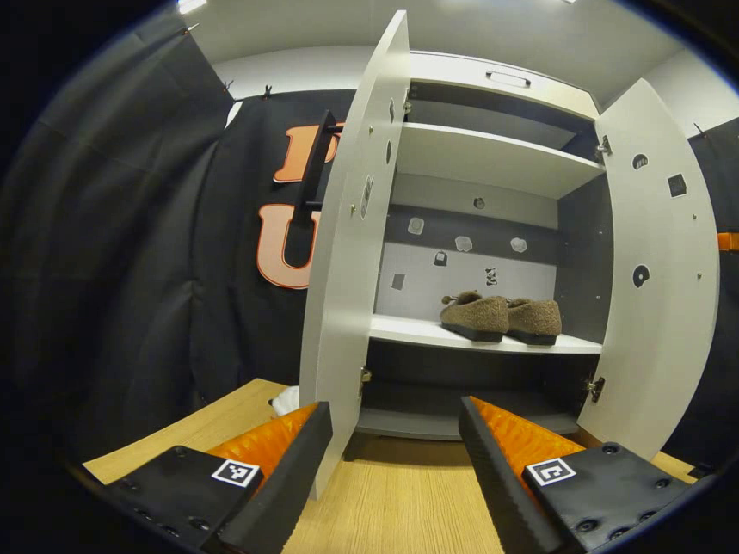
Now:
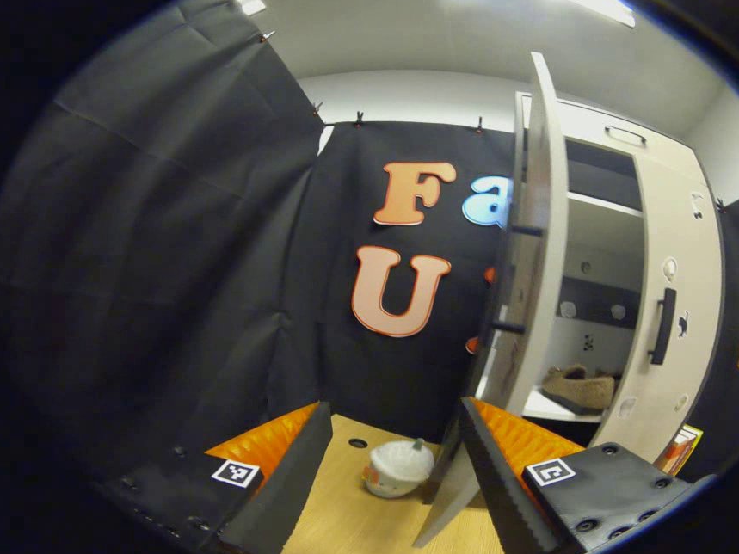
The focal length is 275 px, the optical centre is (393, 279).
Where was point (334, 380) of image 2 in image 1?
[253, 345]
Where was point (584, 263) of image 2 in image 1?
[477, 199]
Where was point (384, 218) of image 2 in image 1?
[283, 177]
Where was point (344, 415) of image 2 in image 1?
[266, 379]
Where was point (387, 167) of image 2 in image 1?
[289, 131]
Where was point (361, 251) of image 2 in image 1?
[263, 210]
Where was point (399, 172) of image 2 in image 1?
[299, 135]
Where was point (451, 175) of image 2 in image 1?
hidden
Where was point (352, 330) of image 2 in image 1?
[261, 290]
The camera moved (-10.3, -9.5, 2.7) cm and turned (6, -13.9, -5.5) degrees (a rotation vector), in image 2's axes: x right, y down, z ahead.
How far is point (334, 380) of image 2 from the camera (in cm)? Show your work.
In image 1: (253, 345)
Lens distortion: too large to triangulate
Depth by eye ≈ 94.6 cm
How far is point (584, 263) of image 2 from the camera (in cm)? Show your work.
In image 1: (477, 199)
Lens distortion: too large to triangulate
Depth by eye ≈ 59.4 cm
